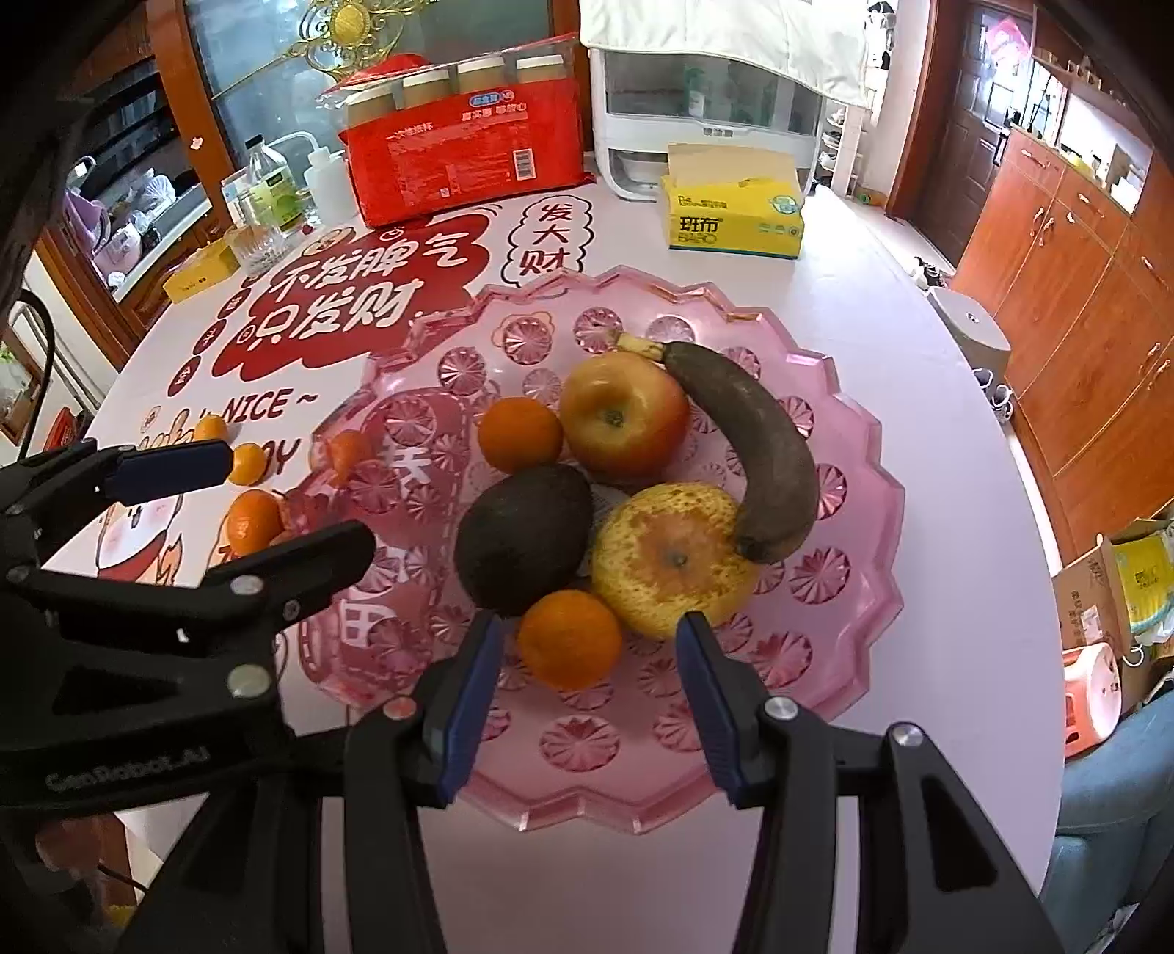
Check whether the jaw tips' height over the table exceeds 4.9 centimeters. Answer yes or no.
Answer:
yes
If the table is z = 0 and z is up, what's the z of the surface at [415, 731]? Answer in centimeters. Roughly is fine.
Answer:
about 13 centimeters
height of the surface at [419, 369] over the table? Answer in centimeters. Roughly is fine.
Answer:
about 5 centimeters
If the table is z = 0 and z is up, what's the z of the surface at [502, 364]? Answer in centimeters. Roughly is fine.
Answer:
about 4 centimeters
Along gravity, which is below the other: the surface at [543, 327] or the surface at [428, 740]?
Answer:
the surface at [543, 327]
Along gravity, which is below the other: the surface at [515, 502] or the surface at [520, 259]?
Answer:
the surface at [520, 259]
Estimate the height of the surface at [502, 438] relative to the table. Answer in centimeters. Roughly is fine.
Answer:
about 4 centimeters
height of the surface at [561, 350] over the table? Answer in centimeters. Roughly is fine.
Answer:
about 4 centimeters
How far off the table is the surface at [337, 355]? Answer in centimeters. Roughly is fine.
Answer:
about 0 centimeters
